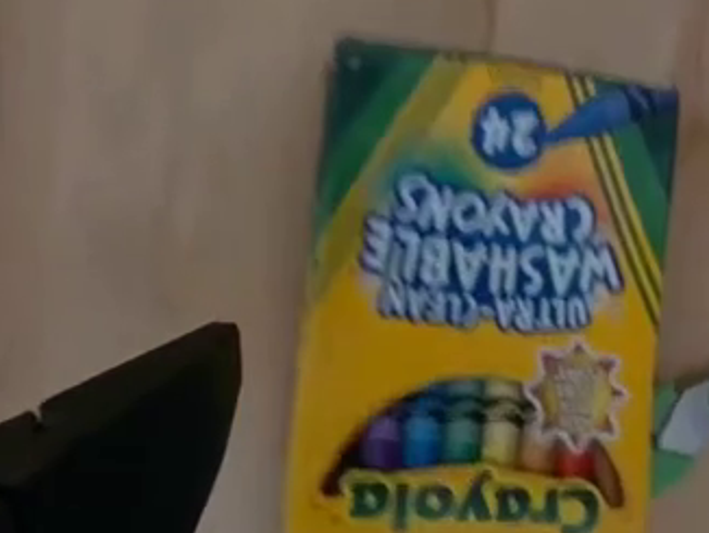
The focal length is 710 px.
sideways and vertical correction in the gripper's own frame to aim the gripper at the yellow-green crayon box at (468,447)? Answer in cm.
0.3 centimeters to the left, 3.7 centimeters down
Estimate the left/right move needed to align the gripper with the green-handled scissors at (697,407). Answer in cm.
6.5 centimeters to the right
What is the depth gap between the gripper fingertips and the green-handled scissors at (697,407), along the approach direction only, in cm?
7.7 centimeters
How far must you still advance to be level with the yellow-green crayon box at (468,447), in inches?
1.2 inches
